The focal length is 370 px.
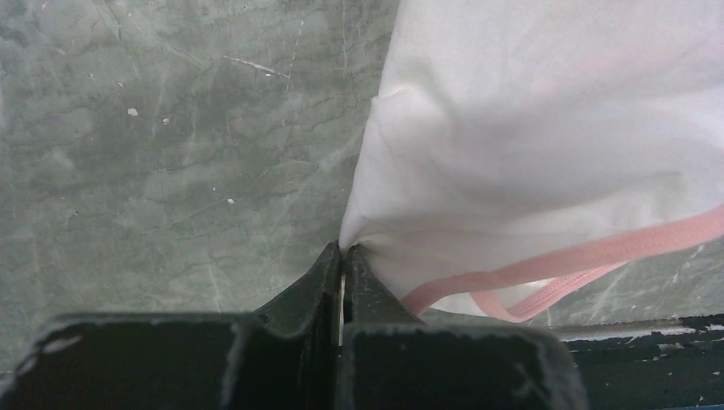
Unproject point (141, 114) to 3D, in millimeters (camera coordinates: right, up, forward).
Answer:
(-76, 32, 127)

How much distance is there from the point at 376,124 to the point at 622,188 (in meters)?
0.098

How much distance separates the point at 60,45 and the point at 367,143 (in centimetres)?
10.4

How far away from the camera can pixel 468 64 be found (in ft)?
0.389

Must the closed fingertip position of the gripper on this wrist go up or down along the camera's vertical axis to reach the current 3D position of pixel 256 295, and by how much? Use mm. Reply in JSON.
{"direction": "down", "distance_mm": 22}

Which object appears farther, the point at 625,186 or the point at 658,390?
the point at 658,390

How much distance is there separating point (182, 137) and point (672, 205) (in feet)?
0.617

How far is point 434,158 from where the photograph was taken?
13.2 centimetres

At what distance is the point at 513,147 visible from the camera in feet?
0.427

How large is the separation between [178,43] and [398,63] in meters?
0.071

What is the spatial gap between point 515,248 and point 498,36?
81 millimetres

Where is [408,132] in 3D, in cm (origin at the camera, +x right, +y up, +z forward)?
(1.7, 2.6, 12.8)

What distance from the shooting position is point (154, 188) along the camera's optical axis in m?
0.139

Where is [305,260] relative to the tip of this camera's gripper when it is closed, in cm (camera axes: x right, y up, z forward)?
(-1.7, -0.5, 0.6)

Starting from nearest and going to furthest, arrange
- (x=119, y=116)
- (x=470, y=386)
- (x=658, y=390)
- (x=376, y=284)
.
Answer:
(x=470, y=386) → (x=376, y=284) → (x=119, y=116) → (x=658, y=390)

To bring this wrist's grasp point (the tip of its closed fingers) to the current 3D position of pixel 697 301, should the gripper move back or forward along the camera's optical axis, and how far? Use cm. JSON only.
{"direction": "forward", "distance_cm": 2.1}

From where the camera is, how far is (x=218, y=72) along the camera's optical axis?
0.397ft

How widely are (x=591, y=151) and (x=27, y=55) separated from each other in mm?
193

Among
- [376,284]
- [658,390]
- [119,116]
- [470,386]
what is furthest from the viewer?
[658,390]

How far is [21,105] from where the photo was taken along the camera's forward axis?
12.4 cm

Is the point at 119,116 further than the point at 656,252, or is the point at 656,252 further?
the point at 656,252

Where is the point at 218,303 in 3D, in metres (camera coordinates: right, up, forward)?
(-0.064, -0.043, 0.164)

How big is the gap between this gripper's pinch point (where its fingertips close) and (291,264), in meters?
0.025

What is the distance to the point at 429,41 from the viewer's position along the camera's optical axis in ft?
0.379

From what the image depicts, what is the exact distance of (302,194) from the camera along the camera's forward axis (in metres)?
0.141

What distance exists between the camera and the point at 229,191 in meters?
0.140

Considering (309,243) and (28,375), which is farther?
(309,243)
